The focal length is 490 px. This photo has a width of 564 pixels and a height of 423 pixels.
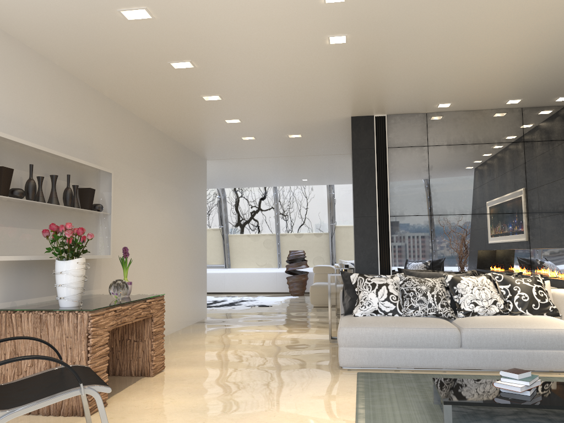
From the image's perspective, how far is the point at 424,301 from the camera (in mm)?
5166

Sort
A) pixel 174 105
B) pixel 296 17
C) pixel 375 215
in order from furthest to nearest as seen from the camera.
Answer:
1. pixel 375 215
2. pixel 174 105
3. pixel 296 17

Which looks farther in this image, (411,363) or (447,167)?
(447,167)

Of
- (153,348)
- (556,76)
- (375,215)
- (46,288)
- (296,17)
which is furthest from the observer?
(375,215)

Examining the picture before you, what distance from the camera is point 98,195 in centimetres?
484

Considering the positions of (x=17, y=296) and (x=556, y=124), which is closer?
(x=17, y=296)

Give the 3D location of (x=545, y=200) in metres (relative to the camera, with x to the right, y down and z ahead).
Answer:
(3.19, -0.14, 5.92)

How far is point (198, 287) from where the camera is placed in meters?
8.41

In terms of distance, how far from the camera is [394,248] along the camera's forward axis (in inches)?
241

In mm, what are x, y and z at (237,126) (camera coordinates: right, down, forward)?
(-613, -1176, 6750)

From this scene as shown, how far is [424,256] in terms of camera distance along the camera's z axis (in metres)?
6.06

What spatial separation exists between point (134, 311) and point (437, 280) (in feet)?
10.5

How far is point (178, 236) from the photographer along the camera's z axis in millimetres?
7517

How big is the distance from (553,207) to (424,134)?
1.76 metres

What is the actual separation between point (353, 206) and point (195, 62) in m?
2.78

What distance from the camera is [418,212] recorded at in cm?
611

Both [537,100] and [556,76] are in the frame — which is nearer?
[556,76]

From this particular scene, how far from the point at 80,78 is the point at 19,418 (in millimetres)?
3125

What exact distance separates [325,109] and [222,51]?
6.79 feet

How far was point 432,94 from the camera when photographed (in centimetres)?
549

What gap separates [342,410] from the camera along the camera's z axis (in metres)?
3.54

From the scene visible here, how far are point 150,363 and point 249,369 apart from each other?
3.15 ft

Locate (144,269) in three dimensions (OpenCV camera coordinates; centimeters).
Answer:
(-177, 74, 626)
